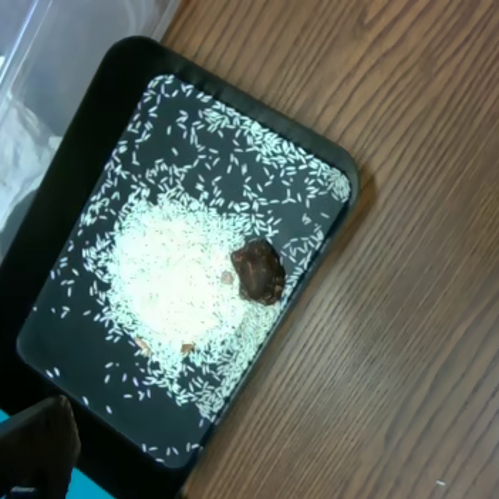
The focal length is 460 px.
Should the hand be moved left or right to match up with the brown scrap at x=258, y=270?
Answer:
The brown scrap at x=258, y=270? left.
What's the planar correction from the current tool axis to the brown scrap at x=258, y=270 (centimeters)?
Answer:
You'd move 2.5 cm left and 6.4 cm down.
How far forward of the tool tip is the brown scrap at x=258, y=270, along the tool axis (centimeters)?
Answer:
19.9 cm more.
